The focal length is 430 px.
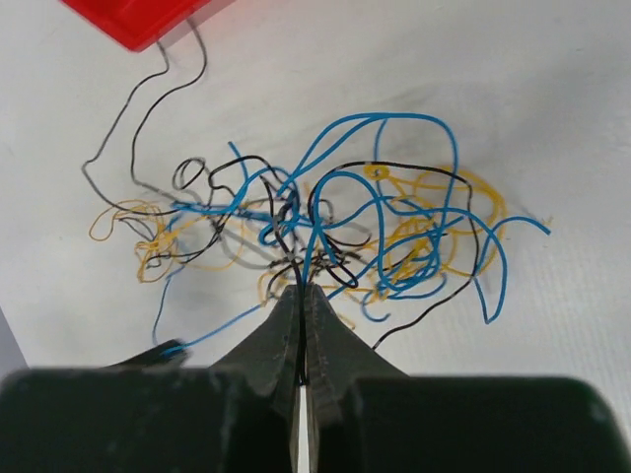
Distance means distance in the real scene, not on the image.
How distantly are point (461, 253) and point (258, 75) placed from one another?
6.58 inches

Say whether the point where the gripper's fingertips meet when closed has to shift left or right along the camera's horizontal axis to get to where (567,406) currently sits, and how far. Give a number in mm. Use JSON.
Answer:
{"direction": "right", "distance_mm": 25}

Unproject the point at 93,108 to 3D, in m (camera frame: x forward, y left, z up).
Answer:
(0.369, 0.199, 0.114)

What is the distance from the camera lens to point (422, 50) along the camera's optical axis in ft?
0.712

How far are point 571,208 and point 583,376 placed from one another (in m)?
0.094

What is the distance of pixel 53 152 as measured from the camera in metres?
0.424

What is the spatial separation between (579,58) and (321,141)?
13.7 cm

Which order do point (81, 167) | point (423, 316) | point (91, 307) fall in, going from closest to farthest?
1. point (423, 316)
2. point (81, 167)
3. point (91, 307)

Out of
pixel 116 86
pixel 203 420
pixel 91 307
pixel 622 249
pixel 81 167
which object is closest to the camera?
pixel 203 420

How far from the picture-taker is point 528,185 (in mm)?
212

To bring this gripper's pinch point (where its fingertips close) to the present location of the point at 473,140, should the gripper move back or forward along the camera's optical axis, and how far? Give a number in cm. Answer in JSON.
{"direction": "forward", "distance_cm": 6.9}

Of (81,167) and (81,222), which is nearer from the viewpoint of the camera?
(81,167)

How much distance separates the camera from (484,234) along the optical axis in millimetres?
230

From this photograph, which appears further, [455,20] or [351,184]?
[351,184]

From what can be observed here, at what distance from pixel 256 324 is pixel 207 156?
140 mm

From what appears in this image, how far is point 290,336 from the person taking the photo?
94mm

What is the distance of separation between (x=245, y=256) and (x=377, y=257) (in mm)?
111

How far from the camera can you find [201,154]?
31.7 centimetres

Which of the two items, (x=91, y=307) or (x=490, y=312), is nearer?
(x=490, y=312)

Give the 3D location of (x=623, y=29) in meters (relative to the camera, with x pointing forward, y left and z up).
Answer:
(0.176, -0.126, 0.085)

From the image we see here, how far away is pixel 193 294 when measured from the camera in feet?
1.237

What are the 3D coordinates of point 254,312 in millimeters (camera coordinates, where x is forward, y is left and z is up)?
(343, 51, -62)

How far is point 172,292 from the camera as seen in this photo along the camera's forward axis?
39.2 centimetres

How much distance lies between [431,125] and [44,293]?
1.783 feet

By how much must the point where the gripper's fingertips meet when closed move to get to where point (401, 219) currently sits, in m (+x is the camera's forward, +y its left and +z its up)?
(0.103, -0.057, 0.028)

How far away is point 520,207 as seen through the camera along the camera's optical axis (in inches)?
8.54

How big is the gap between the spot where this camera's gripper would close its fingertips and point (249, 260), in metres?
0.183
